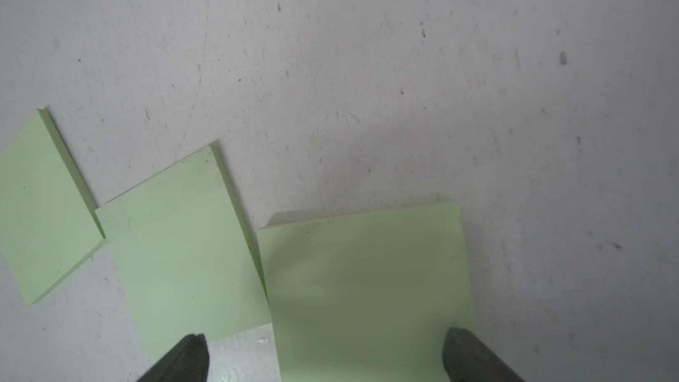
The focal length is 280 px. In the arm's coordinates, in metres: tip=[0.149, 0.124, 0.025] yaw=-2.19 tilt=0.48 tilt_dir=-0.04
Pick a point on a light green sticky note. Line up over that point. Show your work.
Light green sticky note: at (368, 280)
Going straight down, the gripper lands at: (320, 323)
Error right in the picture ~ 0.018 m
Error up in the picture ~ 0.018 m
Picture right, in the arm's axes = (cos(yaw), sin(yaw)) = (cos(-2.19), sin(-2.19)) = (-0.580, -0.814)
Picture up, in the arm's axes = (-sin(yaw), cos(yaw)) = (0.814, -0.580)
Move = error right * picture right + error up * picture up = 0.018 * (-0.580, -0.814) + 0.018 * (0.814, -0.580) = (0.004, -0.025) m
Goal = tip + move = (0.149, 0.124) + (0.004, -0.025) = (0.153, 0.099) m
Distance to move = sqrt(0.004**2 + (-0.025)**2) = 0.025 m
Already lined up (within 0.02 m)? 0.025 >= 0.02, so no
